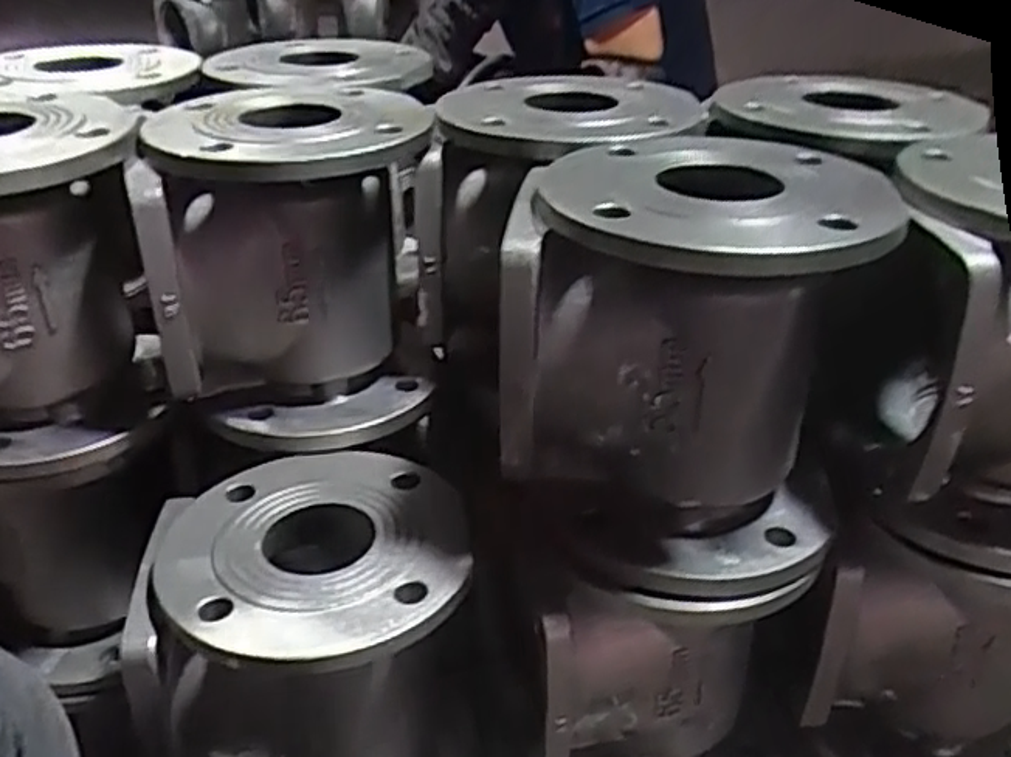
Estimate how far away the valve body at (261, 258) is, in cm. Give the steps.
Edge pixels: (308, 86), (311, 429)
Actual size ≈ 22.4 cm
Size in pixels = √((311 − 308)² + (429 − 86)²) = 343 px
Focal length ≈ 920 px
Depth = focal length × actual size / size in pixels = 920 × 22.4 / 343 = 60.1 cm
